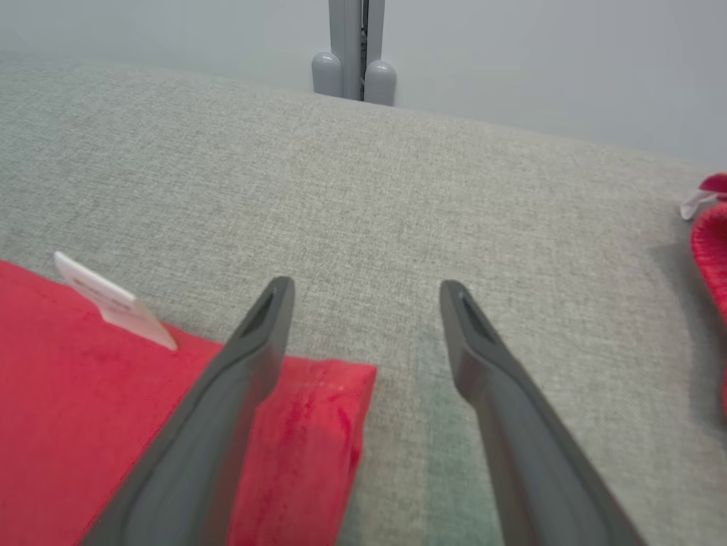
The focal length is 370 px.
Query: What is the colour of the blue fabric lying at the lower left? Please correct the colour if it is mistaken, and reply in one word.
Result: Red
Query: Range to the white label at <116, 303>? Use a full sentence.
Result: From the lens, the white label at <116, 303> is about 9.5 centimeters away.
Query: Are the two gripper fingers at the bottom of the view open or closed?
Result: They are open
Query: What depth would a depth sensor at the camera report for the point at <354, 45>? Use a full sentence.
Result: The range from the camera to the point at <354, 45> is 45.6 centimeters.
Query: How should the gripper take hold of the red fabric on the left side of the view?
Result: Gently, by pinching its edge
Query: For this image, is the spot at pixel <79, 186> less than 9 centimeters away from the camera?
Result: No
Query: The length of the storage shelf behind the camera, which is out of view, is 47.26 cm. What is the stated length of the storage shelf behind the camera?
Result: 47.26 cm
